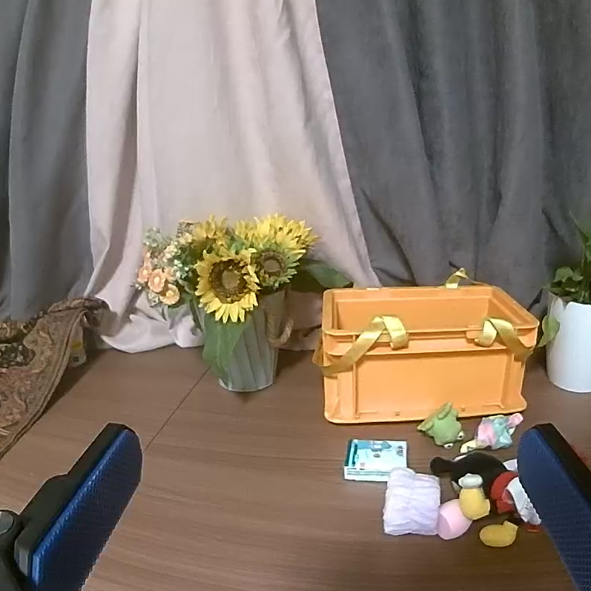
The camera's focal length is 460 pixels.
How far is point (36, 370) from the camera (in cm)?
69.0
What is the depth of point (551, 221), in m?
0.773
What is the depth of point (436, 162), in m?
0.724
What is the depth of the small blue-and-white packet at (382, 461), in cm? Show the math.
Actual size ≈ 7.2 cm
Edge pixels: (344, 460), (407, 462)
Size in pixels = √((407 - 344)² + (462 - 460)²) = 63 px
Distance from the camera = focal length · actual size / size in pixels = 460 · 7.2 / 63 = 52.6 cm
